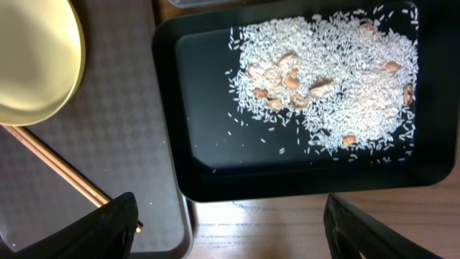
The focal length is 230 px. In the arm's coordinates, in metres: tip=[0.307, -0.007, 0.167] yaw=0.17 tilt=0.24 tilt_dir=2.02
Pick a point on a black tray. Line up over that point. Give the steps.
Black tray: at (256, 173)
Where the gripper would land: (239, 129)
Offset right in the image ~ 0.020 m
Offset up in the image ~ -0.053 m
Image right, in the arm's axes = (cos(yaw), sin(yaw)) = (cos(0.17), sin(0.17)) = (0.986, 0.169)
Image up, in the arm's axes = (-sin(yaw), cos(yaw)) = (-0.169, 0.986)
Move = offset right * image right + offset up * image up = 0.020 * (0.986, 0.169) + (-0.053) * (-0.169, 0.986) = (0.029, -0.049) m
Target = tip + move = (0.307, -0.007) + (0.029, -0.049) = (0.336, -0.056) m
Distance to move = sqrt(0.029**2 + (-0.049)**2) = 0.057 m
Lined up before the move (within 0.02 m)? 0.057 >= 0.02, so no
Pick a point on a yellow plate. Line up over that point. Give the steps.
Yellow plate: at (42, 40)
Where the gripper would land: (239, 129)
Offset right in the image ~ -0.225 m
Offset up in the image ~ 0.100 m
Image right, in the arm's axes = (cos(yaw), sin(yaw)) = (cos(0.17), sin(0.17)) = (0.986, 0.169)
Image up, in the arm's axes = (-sin(yaw), cos(yaw)) = (-0.169, 0.986)
Move = offset right * image right + offset up * image up = -0.225 * (0.986, 0.169) + 0.100 * (-0.169, 0.986) = (-0.239, 0.061) m
Target = tip + move = (0.307, -0.007) + (-0.239, 0.061) = (0.068, 0.054) m
Distance to move = sqrt((-0.239)**2 + 0.061**2) = 0.247 m
Lined up before the move (within 0.02 m)? 0.247 >= 0.02, so no
